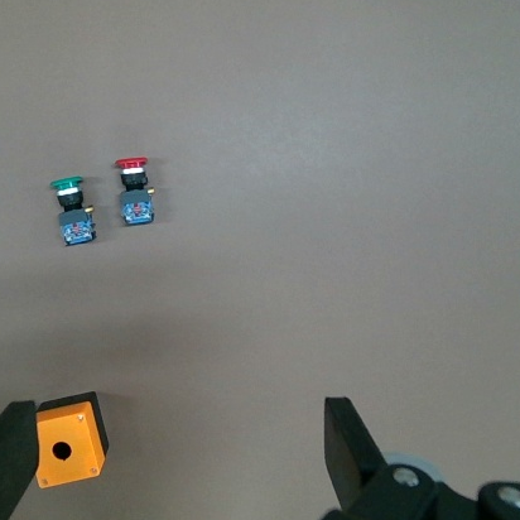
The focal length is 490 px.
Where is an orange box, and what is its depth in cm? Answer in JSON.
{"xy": [72, 437], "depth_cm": 56.4}
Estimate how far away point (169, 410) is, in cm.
62.6
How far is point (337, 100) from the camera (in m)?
0.596
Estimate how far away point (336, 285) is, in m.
0.616
